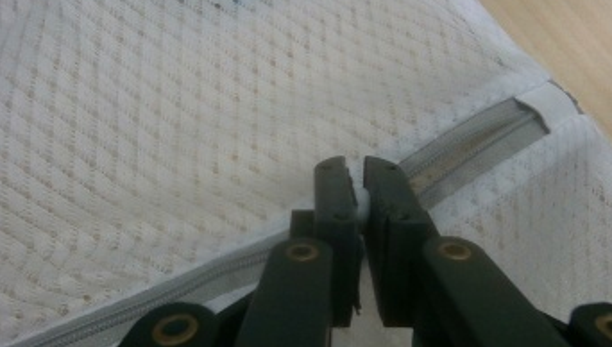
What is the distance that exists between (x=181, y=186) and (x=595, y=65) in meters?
0.168

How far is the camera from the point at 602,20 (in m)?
0.158

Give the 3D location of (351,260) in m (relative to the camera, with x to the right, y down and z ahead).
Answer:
(0.009, 0.017, 0.075)

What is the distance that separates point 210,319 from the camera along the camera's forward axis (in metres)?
0.058

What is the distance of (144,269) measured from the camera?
115mm

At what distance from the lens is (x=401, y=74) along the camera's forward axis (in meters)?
0.146

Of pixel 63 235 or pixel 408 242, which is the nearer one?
pixel 408 242

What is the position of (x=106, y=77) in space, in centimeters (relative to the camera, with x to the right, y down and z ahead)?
(-7.1, -3.4, 13.9)

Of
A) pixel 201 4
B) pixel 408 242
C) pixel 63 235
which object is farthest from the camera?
pixel 201 4

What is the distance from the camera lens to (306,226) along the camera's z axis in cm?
8.1

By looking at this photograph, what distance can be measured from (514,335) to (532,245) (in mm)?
75

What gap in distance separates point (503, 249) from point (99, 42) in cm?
15.3

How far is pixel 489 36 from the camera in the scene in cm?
15.2

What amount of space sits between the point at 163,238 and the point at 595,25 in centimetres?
18.9

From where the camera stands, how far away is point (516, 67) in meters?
0.147

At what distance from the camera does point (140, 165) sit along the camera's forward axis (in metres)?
0.132

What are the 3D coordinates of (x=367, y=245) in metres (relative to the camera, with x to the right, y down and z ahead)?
(0.014, 0.016, 0.089)

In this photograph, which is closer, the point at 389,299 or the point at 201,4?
the point at 389,299

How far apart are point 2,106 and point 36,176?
0.030 m

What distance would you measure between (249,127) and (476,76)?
8.8 centimetres

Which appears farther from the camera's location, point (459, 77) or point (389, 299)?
point (459, 77)

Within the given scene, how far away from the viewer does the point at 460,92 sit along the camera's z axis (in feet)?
0.471

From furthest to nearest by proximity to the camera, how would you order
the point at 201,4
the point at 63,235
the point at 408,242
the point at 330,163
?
1. the point at 201,4
2. the point at 63,235
3. the point at 330,163
4. the point at 408,242
